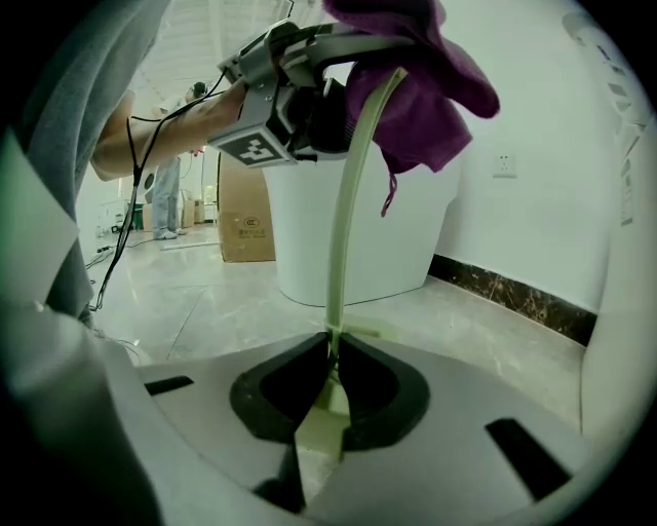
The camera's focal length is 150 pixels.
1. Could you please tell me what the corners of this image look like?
Dark, with heavy vignetting
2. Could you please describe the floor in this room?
Pale, shiny tiles
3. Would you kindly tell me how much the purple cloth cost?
I can't tell from the photo
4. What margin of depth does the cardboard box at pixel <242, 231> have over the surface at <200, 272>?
Around 14 centimetres deeper.
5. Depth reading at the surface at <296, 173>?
The camera is 25 centimetres from the surface at <296, 173>.
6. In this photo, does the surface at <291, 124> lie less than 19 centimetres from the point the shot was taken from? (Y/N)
Y
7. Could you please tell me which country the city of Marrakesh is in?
Morocco
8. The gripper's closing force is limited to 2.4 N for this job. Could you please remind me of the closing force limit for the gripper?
2.4 N
